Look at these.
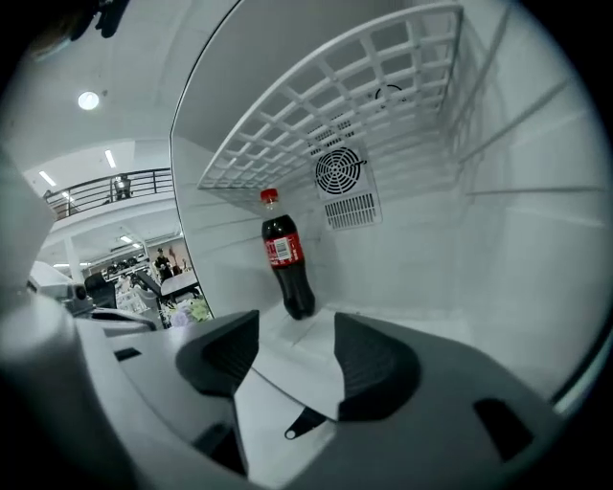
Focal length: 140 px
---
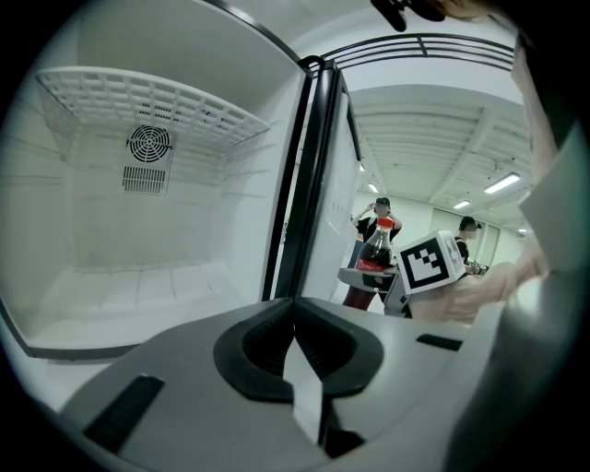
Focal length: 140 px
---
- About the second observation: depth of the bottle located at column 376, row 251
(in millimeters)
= 228
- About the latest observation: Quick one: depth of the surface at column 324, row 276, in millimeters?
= 223
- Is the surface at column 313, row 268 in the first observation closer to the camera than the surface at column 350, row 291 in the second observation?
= No.
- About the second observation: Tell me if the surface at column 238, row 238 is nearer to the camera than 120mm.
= No.
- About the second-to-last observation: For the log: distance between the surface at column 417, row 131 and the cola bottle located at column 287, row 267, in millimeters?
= 287
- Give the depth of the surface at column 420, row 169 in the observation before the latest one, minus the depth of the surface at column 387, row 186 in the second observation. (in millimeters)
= -3453
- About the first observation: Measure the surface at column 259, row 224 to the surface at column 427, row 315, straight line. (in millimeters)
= 360
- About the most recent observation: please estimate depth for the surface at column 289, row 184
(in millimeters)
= 197
